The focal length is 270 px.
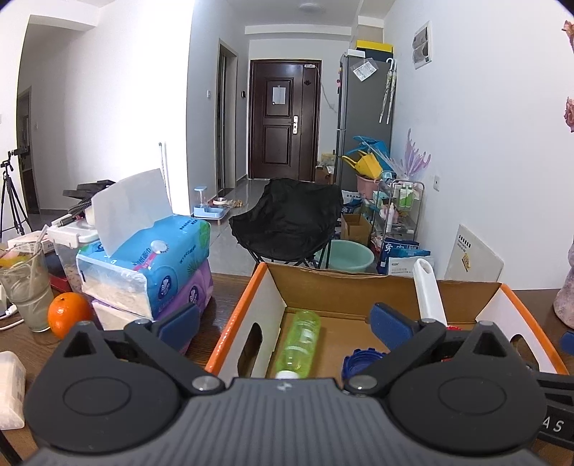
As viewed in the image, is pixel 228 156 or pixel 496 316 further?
pixel 228 156

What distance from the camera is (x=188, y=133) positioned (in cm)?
230.4

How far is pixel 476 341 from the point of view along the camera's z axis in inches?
2.74

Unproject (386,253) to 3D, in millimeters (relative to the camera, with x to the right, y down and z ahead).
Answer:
(656, 93, 1675)

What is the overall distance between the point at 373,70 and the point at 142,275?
2.85 m

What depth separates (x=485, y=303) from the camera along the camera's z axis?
286 mm

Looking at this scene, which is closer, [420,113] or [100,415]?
[100,415]

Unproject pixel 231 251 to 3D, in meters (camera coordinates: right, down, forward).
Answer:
(-0.435, 0.099, 2.134)

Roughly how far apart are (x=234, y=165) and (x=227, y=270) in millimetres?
2264

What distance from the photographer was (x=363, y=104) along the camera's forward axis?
2402mm

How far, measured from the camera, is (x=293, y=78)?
3.82 metres

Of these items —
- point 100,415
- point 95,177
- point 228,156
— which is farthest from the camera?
point 228,156

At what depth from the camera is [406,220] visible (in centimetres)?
174.3

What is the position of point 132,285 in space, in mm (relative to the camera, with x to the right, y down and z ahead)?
(-132, 40, 202)

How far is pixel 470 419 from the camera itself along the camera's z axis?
0.04 metres

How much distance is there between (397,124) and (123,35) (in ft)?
9.88

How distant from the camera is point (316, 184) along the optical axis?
1.50 m

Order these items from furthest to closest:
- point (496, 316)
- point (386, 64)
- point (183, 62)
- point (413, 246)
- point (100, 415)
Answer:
1. point (386, 64)
2. point (183, 62)
3. point (413, 246)
4. point (496, 316)
5. point (100, 415)

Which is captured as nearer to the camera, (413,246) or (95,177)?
(413,246)

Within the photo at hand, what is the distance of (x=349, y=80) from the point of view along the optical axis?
2.32m

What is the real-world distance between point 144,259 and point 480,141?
4.512 ft

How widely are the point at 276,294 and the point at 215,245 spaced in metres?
1.99

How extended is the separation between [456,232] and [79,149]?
3.69 meters
